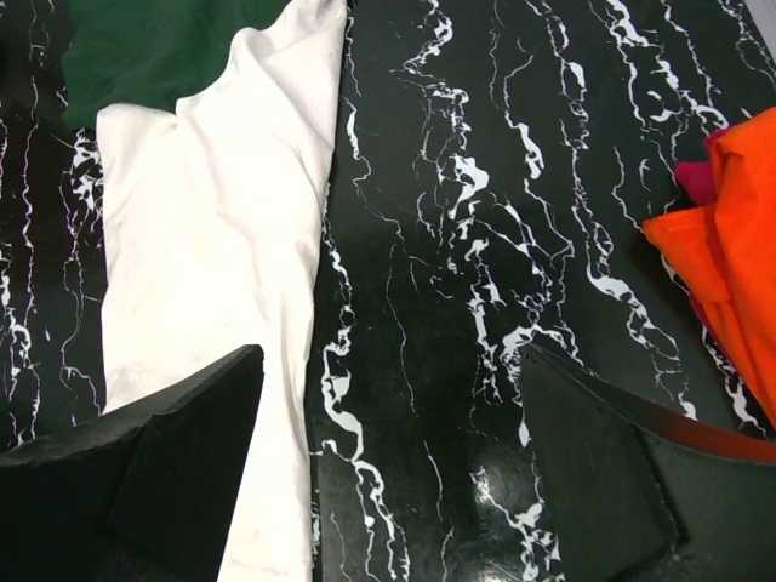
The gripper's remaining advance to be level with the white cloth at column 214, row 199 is 23.5 cm.
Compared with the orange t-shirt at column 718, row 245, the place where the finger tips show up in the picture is lower.
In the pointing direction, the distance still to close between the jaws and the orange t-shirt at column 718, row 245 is 14.5 cm.
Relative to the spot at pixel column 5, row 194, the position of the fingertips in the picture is lower.
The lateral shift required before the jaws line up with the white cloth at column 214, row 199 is 14.6 cm to the left.
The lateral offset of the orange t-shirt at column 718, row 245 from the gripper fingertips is 21.8 cm to the right.
